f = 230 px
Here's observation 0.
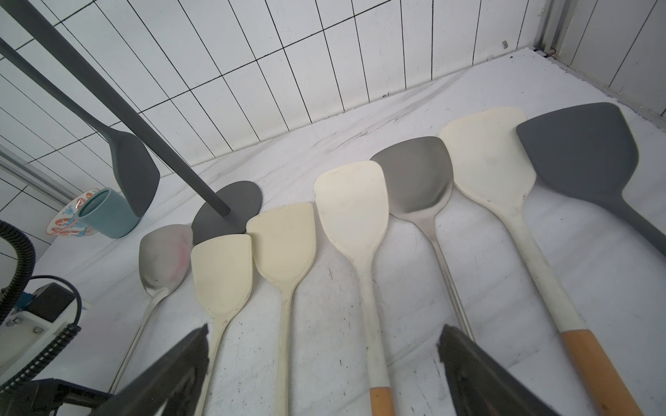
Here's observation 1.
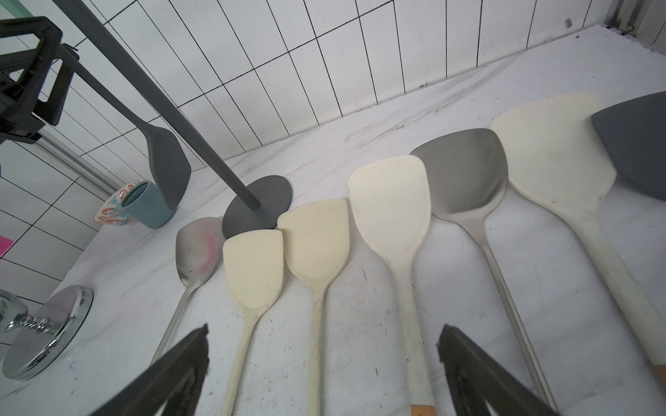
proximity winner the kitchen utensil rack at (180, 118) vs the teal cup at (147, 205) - The kitchen utensil rack
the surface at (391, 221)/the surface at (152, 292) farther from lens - The surface at (152, 292)
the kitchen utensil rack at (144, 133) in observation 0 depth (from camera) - 28.7 centimetres
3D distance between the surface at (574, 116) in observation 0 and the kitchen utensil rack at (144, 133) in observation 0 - 48.4 centimetres
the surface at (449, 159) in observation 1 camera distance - 25.9 centimetres
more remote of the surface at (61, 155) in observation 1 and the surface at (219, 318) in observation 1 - The surface at (61, 155) in observation 1
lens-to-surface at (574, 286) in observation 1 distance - 18.4 centimetres
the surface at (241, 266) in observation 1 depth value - 30.1 centimetres
